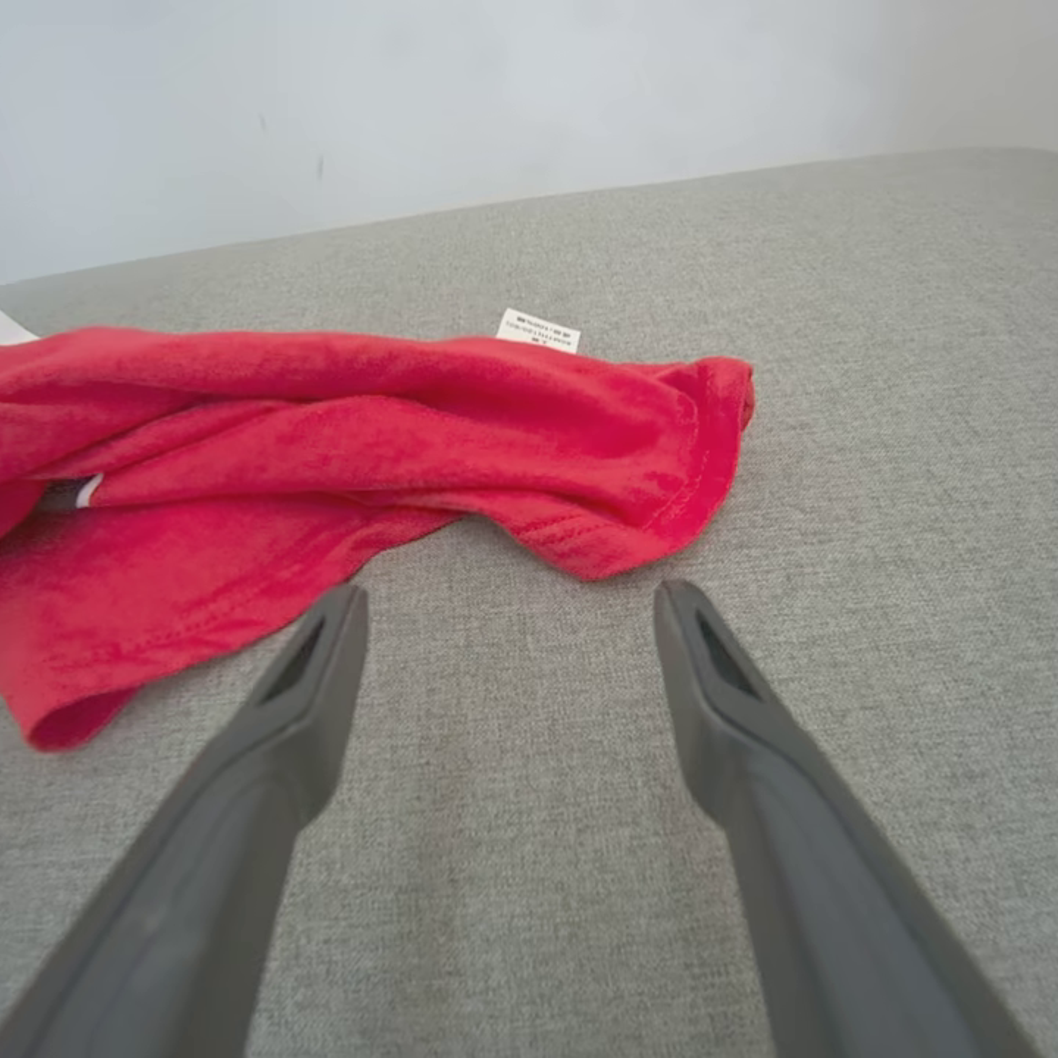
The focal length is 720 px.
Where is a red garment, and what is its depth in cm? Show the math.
Position in the image: (282, 450)
Edges: (157, 334), (178, 669)
Size in pixels = √((178 − 157)² + (669 − 334)²) = 336 px
True size ≈ 8.5 cm
Distance = focal length × true size / size in pixels = 720 × 8.5 / 336 = 18.2 cm
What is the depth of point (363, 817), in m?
0.153
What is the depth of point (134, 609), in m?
0.181
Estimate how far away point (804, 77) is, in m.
0.527
